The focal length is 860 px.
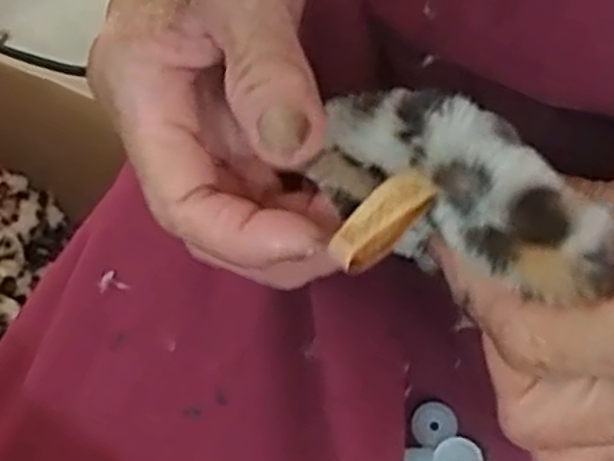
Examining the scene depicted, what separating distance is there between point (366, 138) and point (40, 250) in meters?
0.763

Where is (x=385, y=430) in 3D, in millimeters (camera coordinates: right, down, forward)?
(26, 65, 282)

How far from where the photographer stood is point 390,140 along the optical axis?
22.5 cm

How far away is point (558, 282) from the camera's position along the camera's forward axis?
0.654ft

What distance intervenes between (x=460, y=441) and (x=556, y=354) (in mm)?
108

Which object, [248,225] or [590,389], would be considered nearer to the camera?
[590,389]

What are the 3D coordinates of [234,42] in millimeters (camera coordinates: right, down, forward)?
(-19, -51, 230)

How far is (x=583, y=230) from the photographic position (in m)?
0.196

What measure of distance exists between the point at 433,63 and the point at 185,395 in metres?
0.141

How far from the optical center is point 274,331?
305 millimetres

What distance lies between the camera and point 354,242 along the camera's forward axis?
0.700 ft

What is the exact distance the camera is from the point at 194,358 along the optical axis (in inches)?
11.85

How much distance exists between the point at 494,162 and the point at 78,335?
16.8 cm

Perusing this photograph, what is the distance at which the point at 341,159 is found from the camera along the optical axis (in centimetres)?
24.0

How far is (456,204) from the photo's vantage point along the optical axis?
20.8 cm

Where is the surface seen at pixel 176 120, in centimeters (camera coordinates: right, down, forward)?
(-3.6, -3.1, 23.7)

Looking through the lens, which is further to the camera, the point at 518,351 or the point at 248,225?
the point at 248,225

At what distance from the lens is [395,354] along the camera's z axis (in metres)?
0.294

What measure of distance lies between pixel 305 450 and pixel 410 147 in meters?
0.122

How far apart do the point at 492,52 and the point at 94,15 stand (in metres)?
1.023
